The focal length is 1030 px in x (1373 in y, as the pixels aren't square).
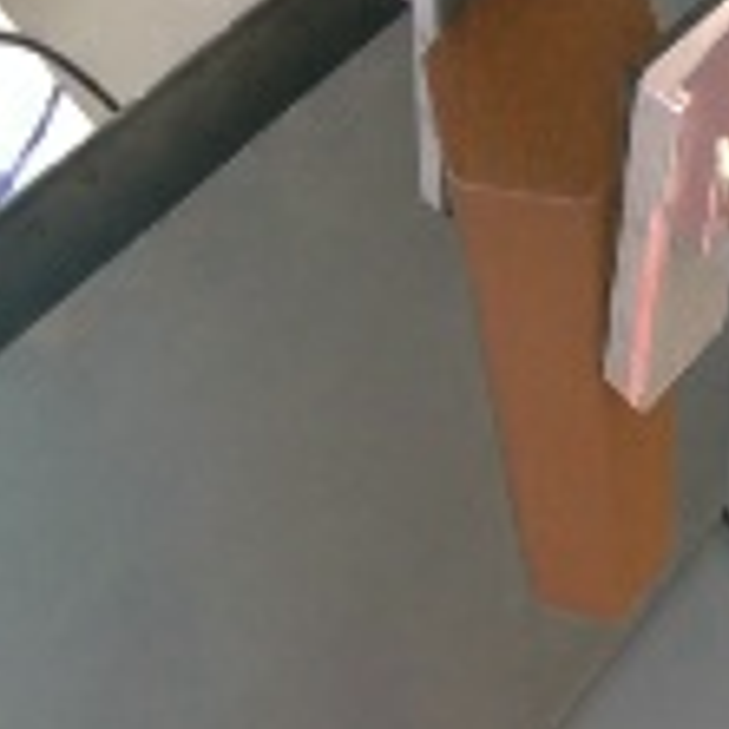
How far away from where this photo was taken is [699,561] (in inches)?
17.05

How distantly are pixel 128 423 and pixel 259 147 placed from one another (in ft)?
0.248

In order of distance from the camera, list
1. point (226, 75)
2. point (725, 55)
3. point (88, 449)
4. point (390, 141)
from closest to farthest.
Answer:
1. point (725, 55)
2. point (88, 449)
3. point (390, 141)
4. point (226, 75)

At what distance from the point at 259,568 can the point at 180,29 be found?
0.709 metres

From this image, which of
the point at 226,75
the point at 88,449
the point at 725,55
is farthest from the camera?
the point at 226,75

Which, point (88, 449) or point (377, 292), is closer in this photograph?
point (88, 449)

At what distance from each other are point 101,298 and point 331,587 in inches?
4.10

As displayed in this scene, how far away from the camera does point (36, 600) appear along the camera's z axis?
1.026 feet

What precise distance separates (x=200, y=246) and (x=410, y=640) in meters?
0.128

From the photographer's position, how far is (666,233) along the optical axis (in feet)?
0.378

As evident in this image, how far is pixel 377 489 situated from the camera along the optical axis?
1.176 feet

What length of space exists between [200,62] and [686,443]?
21.9cm

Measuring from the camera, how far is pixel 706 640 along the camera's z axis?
418mm

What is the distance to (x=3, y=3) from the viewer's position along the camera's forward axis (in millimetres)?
884

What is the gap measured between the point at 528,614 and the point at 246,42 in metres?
0.190

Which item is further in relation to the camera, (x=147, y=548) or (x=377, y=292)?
(x=377, y=292)

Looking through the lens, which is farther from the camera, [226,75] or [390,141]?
[226,75]

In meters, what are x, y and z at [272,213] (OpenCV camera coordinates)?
(-0.028, -0.035, 0.335)

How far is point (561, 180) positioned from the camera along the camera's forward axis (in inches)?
4.99

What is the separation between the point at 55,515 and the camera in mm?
314

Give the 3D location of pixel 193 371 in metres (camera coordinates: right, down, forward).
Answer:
(-0.052, 0.002, 0.328)

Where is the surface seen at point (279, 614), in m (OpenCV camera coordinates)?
(-0.028, 0.063, 0.346)

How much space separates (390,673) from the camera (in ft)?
1.203
